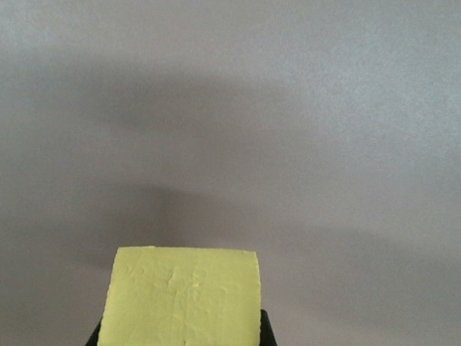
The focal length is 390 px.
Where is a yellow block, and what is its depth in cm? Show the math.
Position in the image: (179, 338)
Endpoints: (99, 335), (258, 335)
Apparent size = 258 - 99 = 159 px
Real size: about 5.1 cm
Distance from the camera = focal length * real size / apparent size = 390 * 5.1 / 159 = 12.5 cm
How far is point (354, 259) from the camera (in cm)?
28.8
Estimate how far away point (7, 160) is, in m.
0.305
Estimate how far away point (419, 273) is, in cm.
28.4
